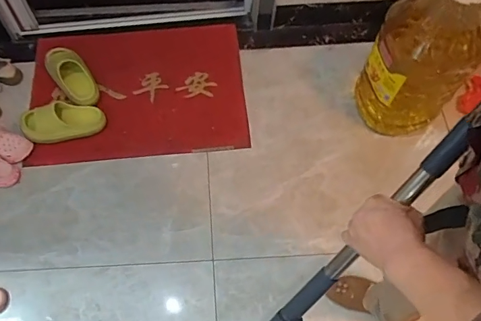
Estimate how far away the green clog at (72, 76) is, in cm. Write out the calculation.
Opposite edges: (52, 48), (94, 105)
True size across the line of sight ≈ 24.8 cm
Size in pixels = √((94 − 52)² + (105 − 48)²) = 71 px
Focal length ≈ 400 px
Distance from the camera = focal length × true size / size in pixels = 400 × 24.8 / 71 = 139.7 cm
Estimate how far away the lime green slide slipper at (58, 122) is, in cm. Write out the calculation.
Opposite edges: (21, 129), (104, 112)
True size across the line of sight ≈ 28.0 cm
Size in pixels = √((104 − 21)² + (129 − 112)²) = 85 px
Distance from the camera = focal length × true size / size in pixels = 400 × 28.0 / 85 = 131.8 cm
